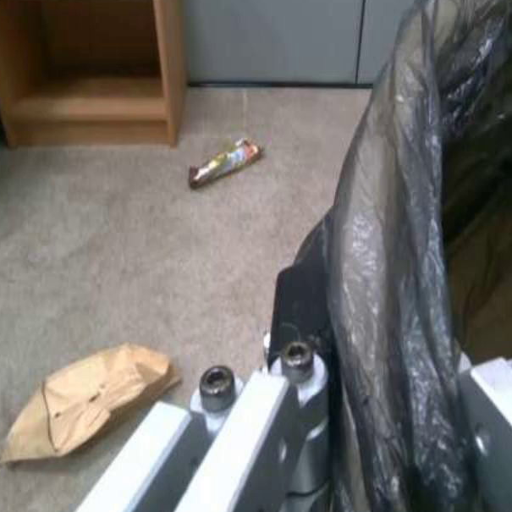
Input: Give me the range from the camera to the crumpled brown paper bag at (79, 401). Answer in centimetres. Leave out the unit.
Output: 50.9
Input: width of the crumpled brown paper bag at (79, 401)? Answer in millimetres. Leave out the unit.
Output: 90
